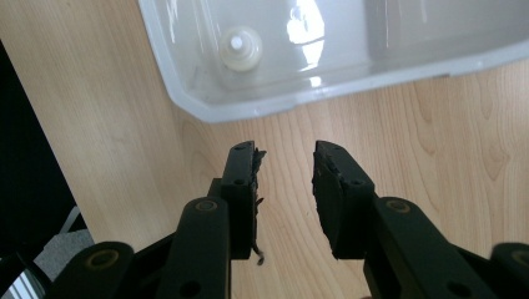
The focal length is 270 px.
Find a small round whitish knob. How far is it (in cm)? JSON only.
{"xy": [241, 51], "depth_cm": 23.2}
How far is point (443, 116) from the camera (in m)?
0.258
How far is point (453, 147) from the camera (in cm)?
26.6
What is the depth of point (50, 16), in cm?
21.9
